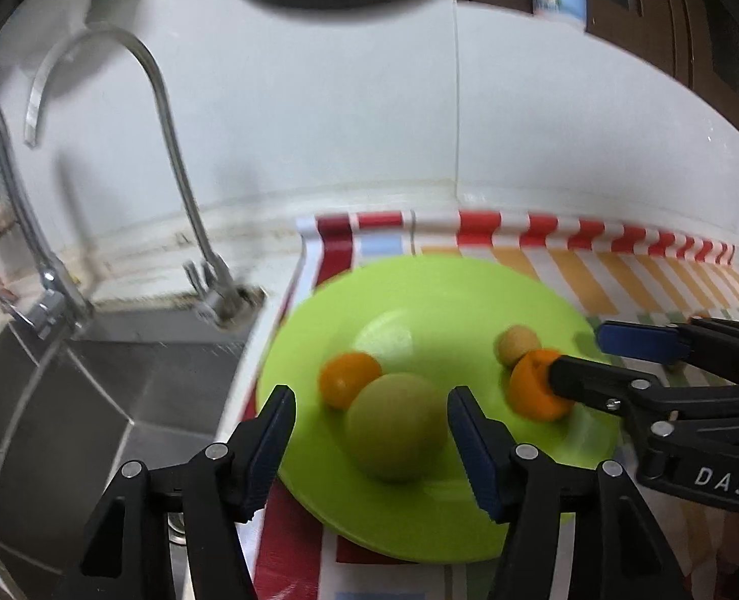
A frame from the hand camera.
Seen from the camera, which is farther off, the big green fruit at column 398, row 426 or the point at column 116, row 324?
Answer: The point at column 116, row 324
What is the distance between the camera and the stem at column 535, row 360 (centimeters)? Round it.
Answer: 15 centimeters
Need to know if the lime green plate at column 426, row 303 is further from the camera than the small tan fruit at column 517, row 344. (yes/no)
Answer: Yes
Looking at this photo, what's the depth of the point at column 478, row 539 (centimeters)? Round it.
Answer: 10 centimeters
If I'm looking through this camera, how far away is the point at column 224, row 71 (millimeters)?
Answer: 208 millimeters
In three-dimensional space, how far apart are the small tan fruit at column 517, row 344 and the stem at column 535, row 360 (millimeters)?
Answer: 24 millimeters
